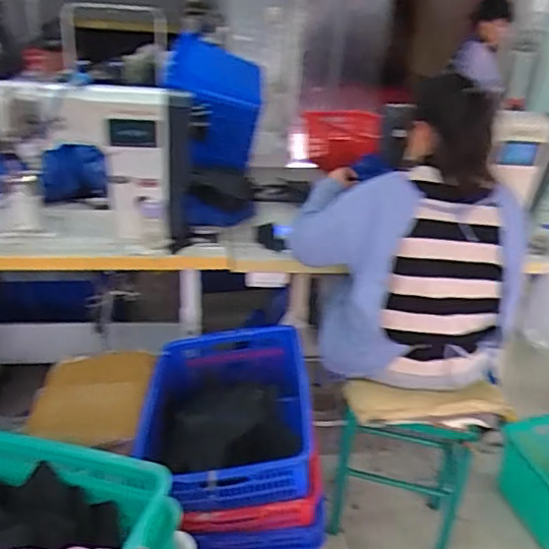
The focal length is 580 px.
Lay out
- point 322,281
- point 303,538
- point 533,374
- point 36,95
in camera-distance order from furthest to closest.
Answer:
point 533,374 → point 322,281 → point 36,95 → point 303,538

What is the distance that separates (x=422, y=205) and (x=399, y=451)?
42.50 inches

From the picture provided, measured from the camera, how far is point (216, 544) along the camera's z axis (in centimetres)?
133.4

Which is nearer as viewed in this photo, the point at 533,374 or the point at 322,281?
the point at 322,281

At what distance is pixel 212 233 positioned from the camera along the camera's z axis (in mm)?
1928

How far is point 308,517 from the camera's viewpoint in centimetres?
134.9

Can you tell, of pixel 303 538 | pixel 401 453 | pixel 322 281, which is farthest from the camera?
pixel 401 453

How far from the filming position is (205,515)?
1.299m

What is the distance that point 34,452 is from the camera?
1.033 metres

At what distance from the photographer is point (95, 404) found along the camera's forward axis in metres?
1.496

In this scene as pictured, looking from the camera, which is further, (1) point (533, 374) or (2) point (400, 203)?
(1) point (533, 374)

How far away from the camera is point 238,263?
1742mm

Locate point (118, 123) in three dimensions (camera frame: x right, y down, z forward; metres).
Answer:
(-0.430, -0.416, 1.613)

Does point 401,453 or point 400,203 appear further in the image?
point 401,453

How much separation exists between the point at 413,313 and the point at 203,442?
62.1cm

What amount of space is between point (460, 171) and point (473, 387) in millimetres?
572

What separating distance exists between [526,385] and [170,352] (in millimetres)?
1643

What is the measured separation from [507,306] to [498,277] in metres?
0.090

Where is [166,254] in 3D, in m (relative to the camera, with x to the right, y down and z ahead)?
(-0.323, -0.059, 1.744)

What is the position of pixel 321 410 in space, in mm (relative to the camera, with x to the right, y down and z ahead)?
(194, 557, 2388)

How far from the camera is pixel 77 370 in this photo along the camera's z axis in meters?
1.594

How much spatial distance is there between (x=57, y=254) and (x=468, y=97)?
3.905ft

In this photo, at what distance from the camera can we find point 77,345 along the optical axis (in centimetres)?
220.4
